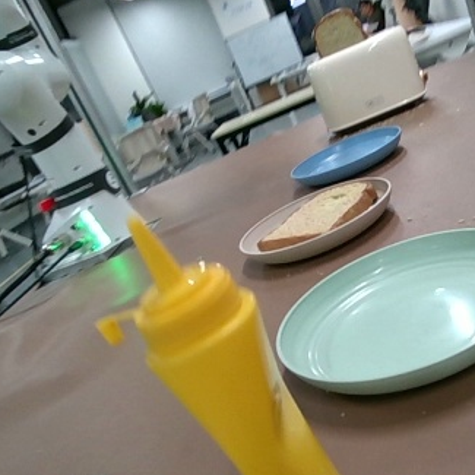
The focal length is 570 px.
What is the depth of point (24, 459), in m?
0.474
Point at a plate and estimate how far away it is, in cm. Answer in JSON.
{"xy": [423, 307], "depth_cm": 42.6}
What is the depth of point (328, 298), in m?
0.479
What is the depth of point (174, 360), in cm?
19.1
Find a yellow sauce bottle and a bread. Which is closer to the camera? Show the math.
Yellow sauce bottle: at (199, 322), depth ≈ 18.9 cm
Bread: at (338, 205), depth ≈ 69.4 cm
Depths: 18.9 < 69.4
Answer: yellow sauce bottle
